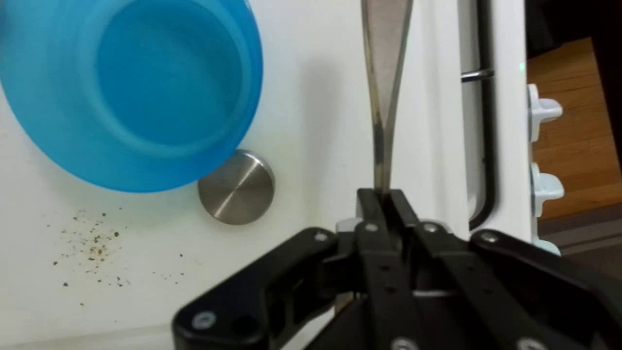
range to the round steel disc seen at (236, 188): 21 centimeters.
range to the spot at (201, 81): 21 centimeters.
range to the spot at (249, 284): 10 centimeters.
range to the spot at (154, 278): 23 centimeters.
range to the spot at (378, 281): 9 centimeters.
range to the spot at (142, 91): 21 centimeters.
